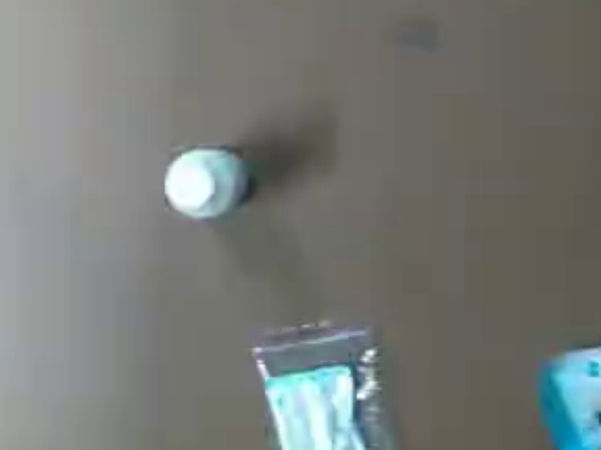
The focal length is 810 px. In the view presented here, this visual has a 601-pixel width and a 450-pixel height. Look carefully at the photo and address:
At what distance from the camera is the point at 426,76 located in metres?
0.587

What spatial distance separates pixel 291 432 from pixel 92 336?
0.169m

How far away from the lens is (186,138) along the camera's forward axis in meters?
0.601

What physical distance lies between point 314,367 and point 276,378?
0.030 metres

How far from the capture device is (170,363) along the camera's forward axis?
2.029ft

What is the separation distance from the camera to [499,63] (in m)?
0.584

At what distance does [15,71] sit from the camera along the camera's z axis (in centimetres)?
60.3

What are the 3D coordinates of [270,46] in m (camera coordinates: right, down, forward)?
(-0.022, -0.130, 0.591)

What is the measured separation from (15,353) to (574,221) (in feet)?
1.428

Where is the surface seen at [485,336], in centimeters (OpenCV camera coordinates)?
(13.8, 8.4, 60.3)

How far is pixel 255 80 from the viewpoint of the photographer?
594mm

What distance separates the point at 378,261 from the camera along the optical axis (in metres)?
0.602

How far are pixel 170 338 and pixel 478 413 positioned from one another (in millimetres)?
241

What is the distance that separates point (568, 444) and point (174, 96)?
1.285ft

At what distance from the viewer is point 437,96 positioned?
1.931ft

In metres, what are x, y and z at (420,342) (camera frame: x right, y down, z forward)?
(0.090, 0.089, 0.607)

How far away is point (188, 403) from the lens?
62.1 centimetres

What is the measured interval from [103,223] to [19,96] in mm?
114
